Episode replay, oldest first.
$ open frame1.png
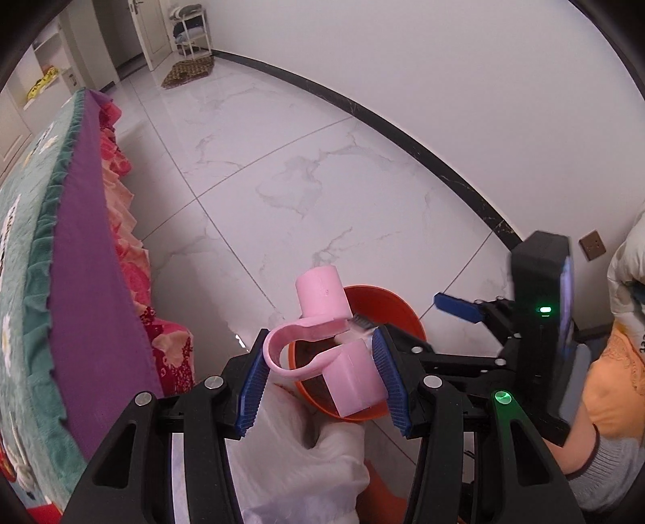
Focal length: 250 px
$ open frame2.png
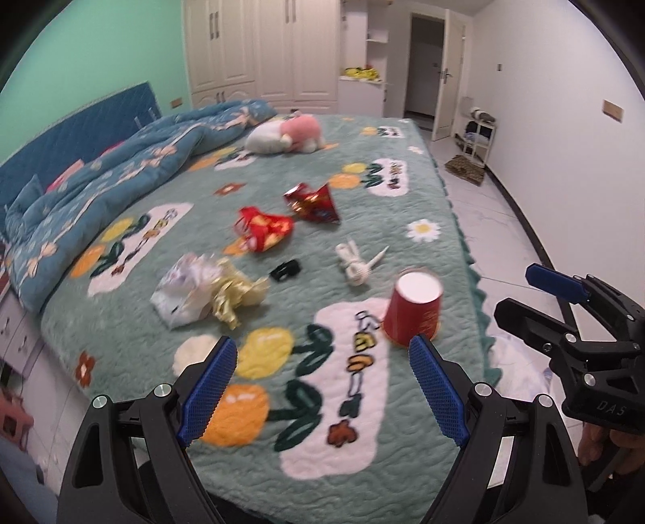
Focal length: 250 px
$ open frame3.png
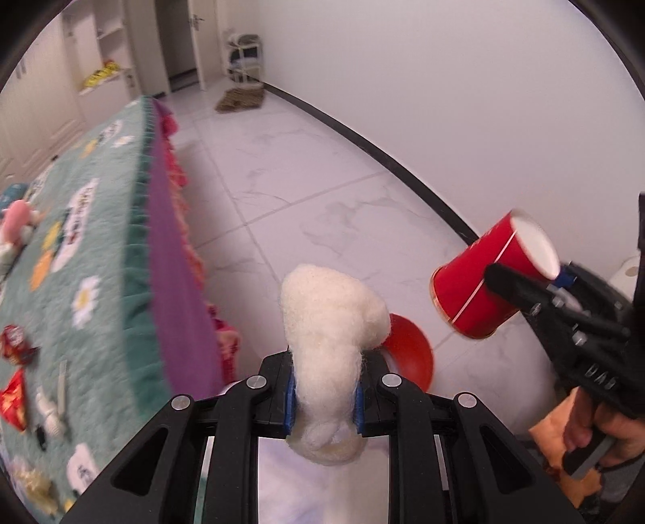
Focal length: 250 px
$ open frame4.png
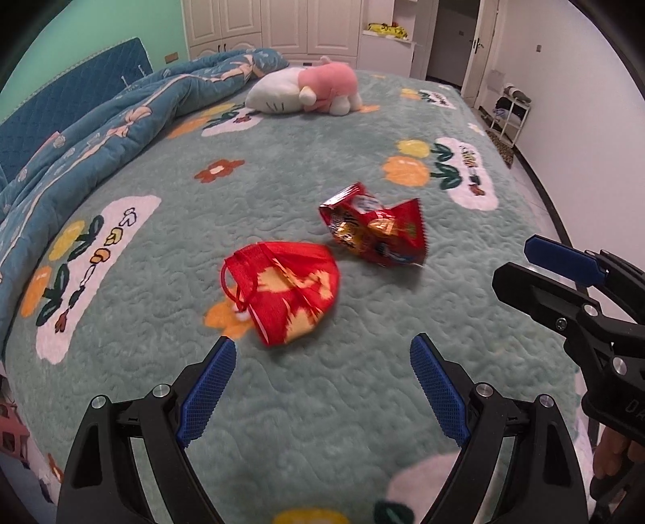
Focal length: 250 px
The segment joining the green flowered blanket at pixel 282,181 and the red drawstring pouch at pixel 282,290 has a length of 214 millimetres.
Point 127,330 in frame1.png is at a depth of 260 millimetres.
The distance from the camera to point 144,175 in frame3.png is 402 millimetres.
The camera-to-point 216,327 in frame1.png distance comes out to 627 millimetres.
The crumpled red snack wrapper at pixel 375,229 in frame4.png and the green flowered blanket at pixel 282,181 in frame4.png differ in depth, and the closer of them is the crumpled red snack wrapper.
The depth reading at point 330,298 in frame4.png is 209 millimetres.
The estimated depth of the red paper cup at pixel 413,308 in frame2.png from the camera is 239 millimetres.
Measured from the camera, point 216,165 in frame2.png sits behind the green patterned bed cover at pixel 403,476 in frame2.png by 596 millimetres.
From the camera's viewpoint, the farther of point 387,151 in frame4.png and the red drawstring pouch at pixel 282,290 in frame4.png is point 387,151 in frame4.png.
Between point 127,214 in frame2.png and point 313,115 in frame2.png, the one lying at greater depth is point 313,115 in frame2.png.
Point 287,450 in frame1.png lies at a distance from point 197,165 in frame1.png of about 1013 millimetres.
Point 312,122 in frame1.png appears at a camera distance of 944 millimetres.
